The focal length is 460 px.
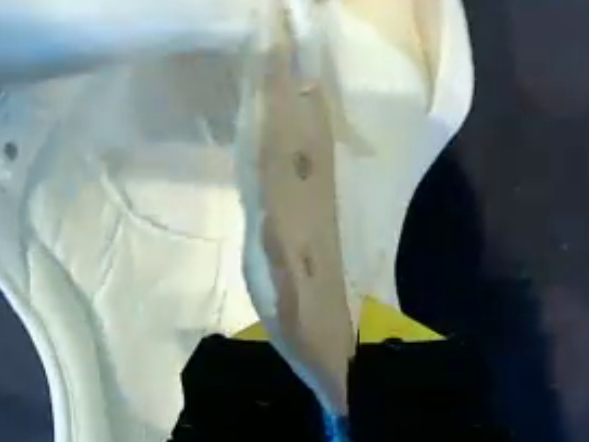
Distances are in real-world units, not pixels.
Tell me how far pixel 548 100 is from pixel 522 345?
11.5 centimetres

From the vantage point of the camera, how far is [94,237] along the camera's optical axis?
176mm

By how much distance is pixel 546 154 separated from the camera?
179 mm

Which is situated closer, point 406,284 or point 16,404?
point 406,284

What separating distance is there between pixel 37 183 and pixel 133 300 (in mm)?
63

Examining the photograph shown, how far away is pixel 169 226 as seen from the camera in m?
0.170

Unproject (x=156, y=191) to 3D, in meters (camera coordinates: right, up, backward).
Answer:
(-0.052, 0.010, -0.167)

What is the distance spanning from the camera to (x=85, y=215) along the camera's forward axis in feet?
0.569

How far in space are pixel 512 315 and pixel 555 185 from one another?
0.205 ft

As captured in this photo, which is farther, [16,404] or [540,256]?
[16,404]

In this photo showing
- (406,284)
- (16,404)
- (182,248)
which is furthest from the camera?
(16,404)

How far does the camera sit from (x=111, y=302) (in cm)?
18.0

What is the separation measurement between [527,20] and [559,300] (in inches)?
5.18

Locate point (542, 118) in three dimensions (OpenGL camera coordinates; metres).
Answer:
(0.110, 0.042, -0.178)

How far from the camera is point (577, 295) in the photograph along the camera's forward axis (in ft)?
0.601

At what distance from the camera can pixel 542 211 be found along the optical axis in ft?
0.599

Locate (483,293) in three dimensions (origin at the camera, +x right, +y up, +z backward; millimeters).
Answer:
(83, -35, -192)

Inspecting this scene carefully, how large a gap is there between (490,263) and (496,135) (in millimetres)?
57

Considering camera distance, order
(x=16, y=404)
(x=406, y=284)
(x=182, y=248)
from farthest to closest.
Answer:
(x=16, y=404) → (x=406, y=284) → (x=182, y=248)

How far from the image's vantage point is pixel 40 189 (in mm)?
172

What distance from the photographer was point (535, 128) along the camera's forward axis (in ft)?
0.588

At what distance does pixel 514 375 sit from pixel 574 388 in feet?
0.119
